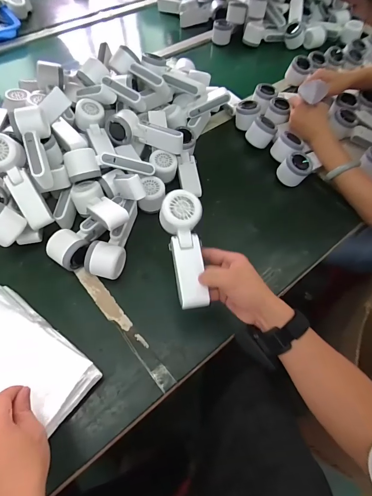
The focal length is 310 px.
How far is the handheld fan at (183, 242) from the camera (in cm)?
45.3
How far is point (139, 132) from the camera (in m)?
0.62
